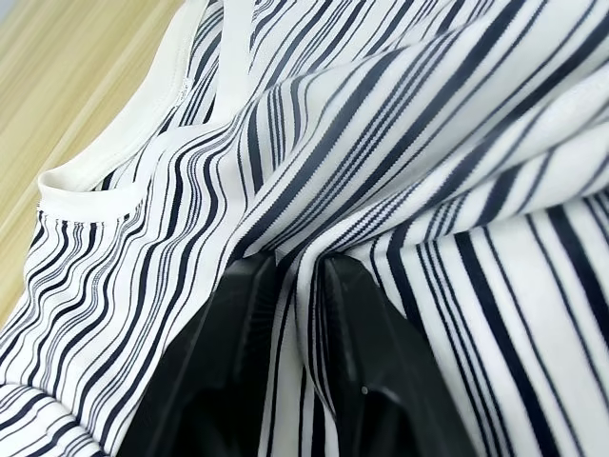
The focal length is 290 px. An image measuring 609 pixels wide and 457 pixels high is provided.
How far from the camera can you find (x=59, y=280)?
14.6 cm

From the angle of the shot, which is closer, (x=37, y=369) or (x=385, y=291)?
(x=385, y=291)

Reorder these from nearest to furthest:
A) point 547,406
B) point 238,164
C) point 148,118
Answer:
point 547,406
point 238,164
point 148,118

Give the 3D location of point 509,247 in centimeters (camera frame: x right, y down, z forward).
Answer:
(4.8, 0.1, 6.9)

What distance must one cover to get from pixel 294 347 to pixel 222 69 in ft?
0.457

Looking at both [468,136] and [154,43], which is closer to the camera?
[468,136]

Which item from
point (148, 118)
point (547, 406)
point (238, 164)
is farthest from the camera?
point (148, 118)

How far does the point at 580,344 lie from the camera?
61mm

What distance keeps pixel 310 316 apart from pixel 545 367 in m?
0.056

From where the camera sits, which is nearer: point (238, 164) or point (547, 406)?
point (547, 406)

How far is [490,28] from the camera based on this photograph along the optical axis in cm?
6.9

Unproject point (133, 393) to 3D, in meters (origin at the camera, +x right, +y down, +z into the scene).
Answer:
(-0.064, 0.055, 0.107)

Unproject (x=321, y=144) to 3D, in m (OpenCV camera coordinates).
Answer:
(0.004, -0.028, 0.079)

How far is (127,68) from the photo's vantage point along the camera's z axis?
0.200 metres

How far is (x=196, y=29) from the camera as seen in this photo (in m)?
0.164

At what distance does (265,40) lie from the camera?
13.8 cm

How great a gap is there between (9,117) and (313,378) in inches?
15.30

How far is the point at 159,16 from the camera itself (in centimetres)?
20.6

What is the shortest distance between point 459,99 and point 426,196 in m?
0.025

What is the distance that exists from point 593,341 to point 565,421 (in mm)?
18

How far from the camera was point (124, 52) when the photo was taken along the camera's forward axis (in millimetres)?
211

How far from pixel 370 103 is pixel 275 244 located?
0.157 ft

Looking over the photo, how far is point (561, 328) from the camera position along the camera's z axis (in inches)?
2.46
